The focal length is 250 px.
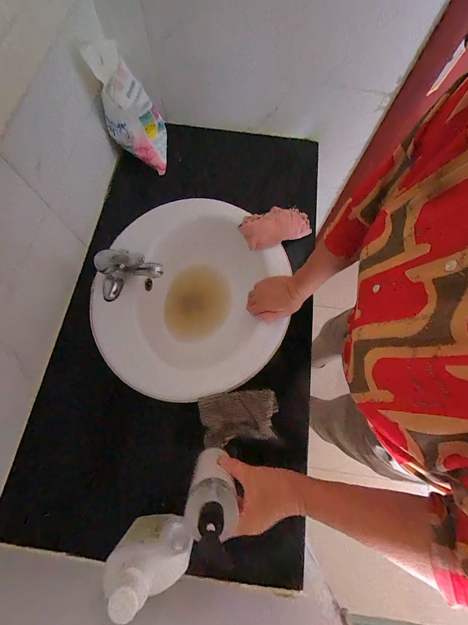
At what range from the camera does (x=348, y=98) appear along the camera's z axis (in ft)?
2.032

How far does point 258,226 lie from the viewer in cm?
61.0

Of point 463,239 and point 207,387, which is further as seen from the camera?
point 207,387

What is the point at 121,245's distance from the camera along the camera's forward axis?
611 mm

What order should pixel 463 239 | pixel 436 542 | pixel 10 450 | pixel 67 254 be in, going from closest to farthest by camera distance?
pixel 463 239 < pixel 436 542 < pixel 10 450 < pixel 67 254

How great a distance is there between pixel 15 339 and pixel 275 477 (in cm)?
55.5

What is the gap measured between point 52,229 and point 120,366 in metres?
0.317

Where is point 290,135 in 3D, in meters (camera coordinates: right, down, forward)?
(0.167, -0.521, 0.748)

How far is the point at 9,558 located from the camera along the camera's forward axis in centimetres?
41.5

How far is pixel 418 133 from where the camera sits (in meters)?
0.275

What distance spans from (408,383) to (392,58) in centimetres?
71.1

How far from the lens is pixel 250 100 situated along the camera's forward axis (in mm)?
847

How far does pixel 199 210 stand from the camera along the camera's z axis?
2.166 ft

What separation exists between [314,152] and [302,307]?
543 millimetres

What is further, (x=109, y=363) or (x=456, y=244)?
(x=109, y=363)

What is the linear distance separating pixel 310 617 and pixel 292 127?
1.052m

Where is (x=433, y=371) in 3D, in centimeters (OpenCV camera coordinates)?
(16.4, 4.8, 20.8)

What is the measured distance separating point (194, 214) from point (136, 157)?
0.260 meters

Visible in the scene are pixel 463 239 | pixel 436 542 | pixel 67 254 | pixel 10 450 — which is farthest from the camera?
pixel 67 254

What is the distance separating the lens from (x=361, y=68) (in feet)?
1.832

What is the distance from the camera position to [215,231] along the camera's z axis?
26.42 inches

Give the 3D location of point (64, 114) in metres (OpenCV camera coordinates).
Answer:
(-0.375, -0.438, 0.561)

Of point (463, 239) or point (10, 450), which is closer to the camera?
point (463, 239)
